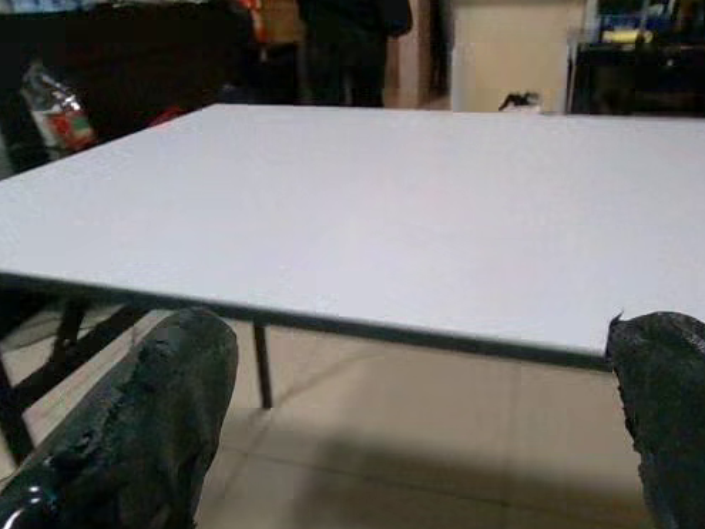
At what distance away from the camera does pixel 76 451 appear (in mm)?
63

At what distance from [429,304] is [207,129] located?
618mm

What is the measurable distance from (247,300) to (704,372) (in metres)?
0.349

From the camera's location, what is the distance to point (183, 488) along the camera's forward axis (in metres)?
0.080

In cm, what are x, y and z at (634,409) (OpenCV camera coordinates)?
(4.6, 2.4, 9.1)

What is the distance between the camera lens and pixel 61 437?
0.212ft

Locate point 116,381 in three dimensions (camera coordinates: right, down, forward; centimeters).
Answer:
(-2.9, 1.5, 7.3)

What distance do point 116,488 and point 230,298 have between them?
1.133ft

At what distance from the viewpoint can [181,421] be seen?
8.0cm

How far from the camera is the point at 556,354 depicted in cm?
31.7

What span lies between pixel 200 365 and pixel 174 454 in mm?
15

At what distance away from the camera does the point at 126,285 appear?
43.6 cm

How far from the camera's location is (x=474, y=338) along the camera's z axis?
336 mm

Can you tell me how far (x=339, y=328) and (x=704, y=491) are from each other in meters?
0.304

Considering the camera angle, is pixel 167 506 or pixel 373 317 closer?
pixel 167 506

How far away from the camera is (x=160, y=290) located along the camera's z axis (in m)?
0.424

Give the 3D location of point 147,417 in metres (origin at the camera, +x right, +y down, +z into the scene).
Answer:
(-0.025, 0.019, 0.071)

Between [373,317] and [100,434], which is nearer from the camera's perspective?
[100,434]

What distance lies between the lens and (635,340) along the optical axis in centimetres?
9.0

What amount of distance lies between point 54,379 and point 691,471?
0.769m
